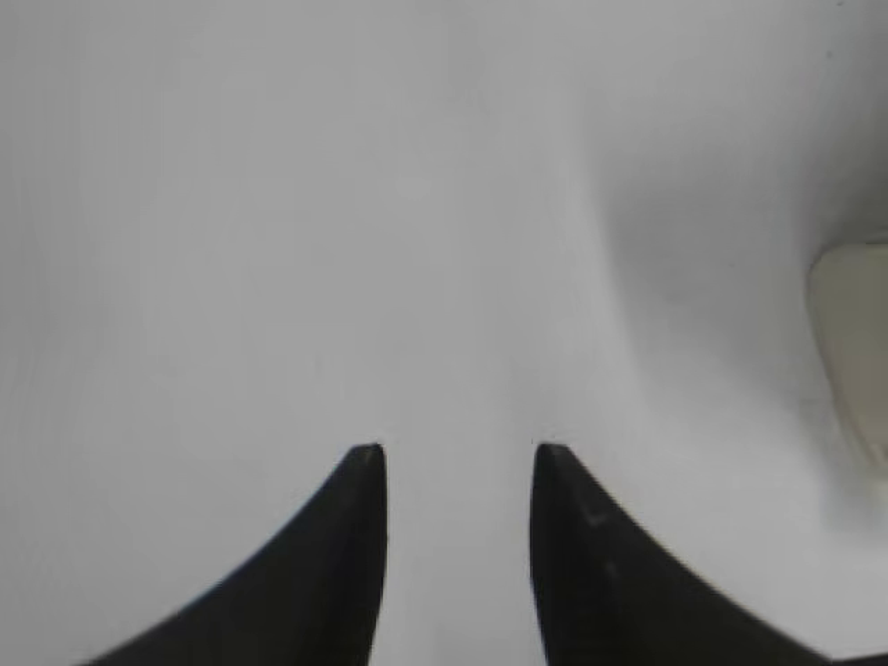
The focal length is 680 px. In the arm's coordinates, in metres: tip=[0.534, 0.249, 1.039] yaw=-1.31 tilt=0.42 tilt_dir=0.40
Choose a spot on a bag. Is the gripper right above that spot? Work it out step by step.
Bag: at (854, 333)
Going straight down, the gripper lands at: (479, 398)
Error right in the image ≈ 0.186 m
Error up in the image ≈ 0.037 m
Image right, in the arm's axes = (cos(yaw), sin(yaw)) = (cos(-1.31), sin(-1.31)) = (0.258, -0.966)
Image up, in the arm's axes = (-sin(yaw), cos(yaw)) = (0.966, 0.258)
Move = error right × image right + error up × image up = 0.186 × (0.258, -0.966) + 0.037 × (0.966, 0.258) = (0.084, -0.170) m
New position = tip + move = (0.534, 0.249) + (0.084, -0.170) = (0.618, 0.079) m
Length of the move = √(0.084² + (-0.170)²) = 0.190 m
Lined up (within 0.02 m)? 0.190 ≥ 0.02, so no
